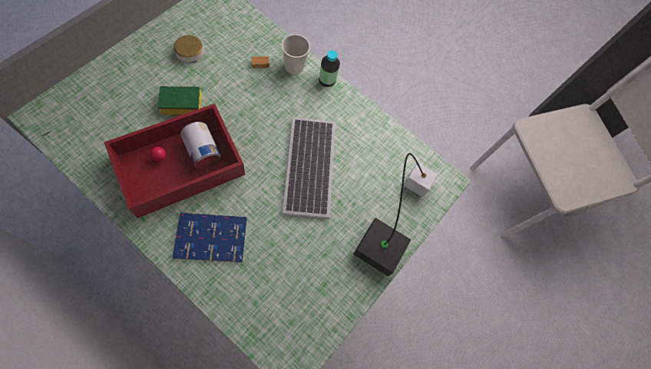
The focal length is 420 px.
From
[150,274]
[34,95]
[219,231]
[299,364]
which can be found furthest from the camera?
[150,274]

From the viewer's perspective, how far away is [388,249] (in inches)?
42.93

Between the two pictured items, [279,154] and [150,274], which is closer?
[279,154]

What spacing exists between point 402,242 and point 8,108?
1122 millimetres

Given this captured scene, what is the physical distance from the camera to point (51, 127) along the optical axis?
1.161 meters

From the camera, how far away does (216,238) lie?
1.091m

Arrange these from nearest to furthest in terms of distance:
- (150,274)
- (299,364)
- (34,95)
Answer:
1. (299,364)
2. (34,95)
3. (150,274)

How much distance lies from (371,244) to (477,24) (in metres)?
2.075

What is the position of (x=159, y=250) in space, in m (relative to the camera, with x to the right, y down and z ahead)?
(-0.423, 0.169, 1.072)

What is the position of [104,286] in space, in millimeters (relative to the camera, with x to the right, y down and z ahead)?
(-946, 436, 1805)

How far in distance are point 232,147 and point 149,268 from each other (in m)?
1.018

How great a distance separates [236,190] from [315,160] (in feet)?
0.781

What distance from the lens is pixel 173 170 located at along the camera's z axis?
45.40 inches

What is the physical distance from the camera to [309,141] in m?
1.218

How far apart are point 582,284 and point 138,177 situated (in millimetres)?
2052

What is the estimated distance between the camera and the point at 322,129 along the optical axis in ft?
4.062

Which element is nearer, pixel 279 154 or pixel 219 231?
pixel 219 231

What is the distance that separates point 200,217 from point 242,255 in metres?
0.150

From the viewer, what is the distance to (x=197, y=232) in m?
1.092

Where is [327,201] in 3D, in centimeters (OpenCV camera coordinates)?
(0.5, 4.5, 115.9)

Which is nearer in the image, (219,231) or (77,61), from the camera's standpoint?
(219,231)

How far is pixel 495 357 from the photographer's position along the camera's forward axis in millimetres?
1883

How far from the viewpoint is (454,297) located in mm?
1962
